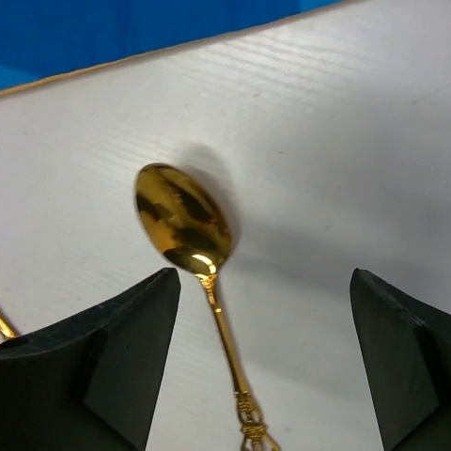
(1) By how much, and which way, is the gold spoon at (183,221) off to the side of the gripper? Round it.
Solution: For the gold spoon at (183,221): 3 cm left.
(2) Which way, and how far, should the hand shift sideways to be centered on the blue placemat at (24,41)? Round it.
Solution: 12 cm left or so.
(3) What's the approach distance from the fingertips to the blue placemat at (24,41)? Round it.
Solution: I'd say 10 cm.
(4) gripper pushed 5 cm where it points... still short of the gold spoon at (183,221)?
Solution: No
